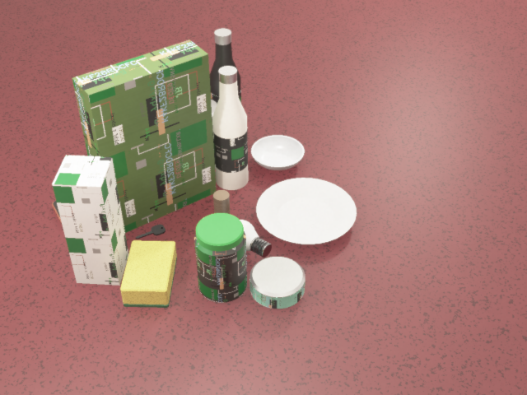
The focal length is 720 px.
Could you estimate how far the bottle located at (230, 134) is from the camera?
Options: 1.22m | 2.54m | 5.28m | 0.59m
1.22m
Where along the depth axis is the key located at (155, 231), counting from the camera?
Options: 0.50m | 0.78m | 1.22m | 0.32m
1.22m
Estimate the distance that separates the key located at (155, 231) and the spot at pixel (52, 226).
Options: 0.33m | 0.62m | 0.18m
0.18m
